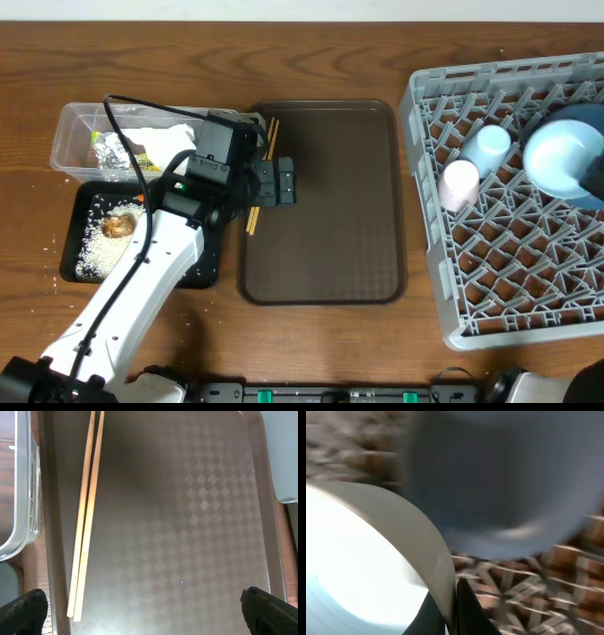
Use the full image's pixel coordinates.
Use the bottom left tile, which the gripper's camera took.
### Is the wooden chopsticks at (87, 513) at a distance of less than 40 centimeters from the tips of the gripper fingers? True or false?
True

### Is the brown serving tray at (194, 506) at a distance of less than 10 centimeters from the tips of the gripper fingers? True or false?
False

